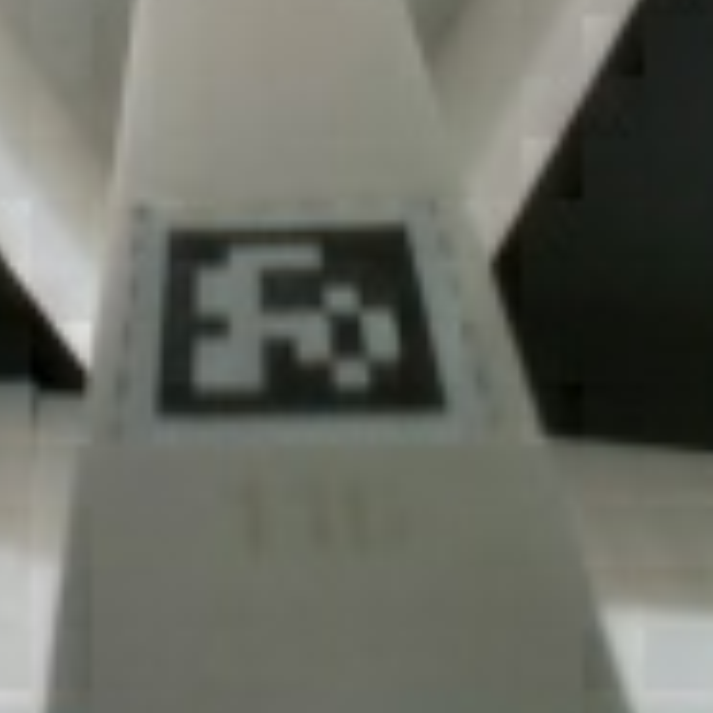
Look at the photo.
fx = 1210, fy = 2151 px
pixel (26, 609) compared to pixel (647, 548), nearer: Pixel (26, 609).
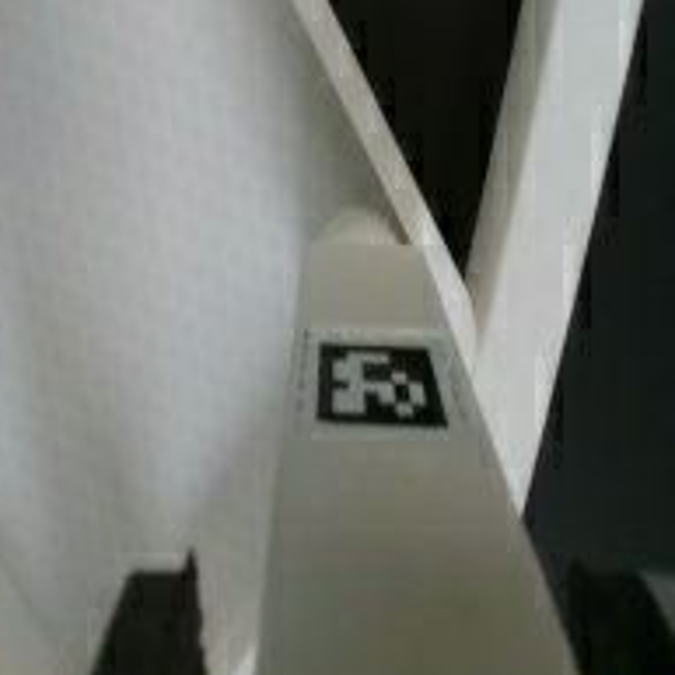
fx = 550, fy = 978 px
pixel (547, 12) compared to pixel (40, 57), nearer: Pixel (547, 12).
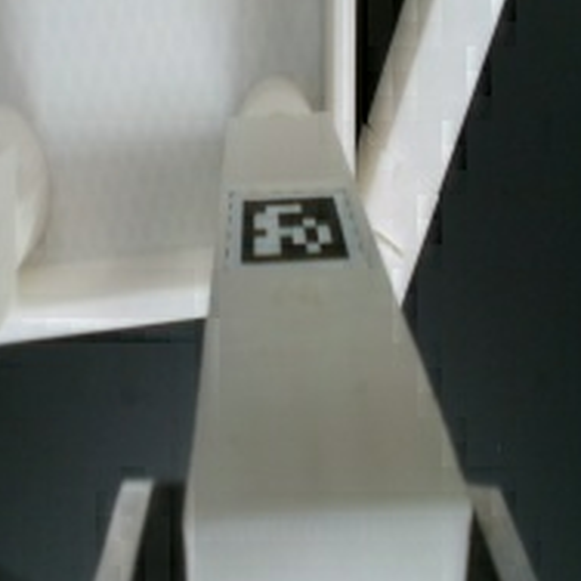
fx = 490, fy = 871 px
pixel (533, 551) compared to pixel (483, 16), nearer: Pixel (483, 16).
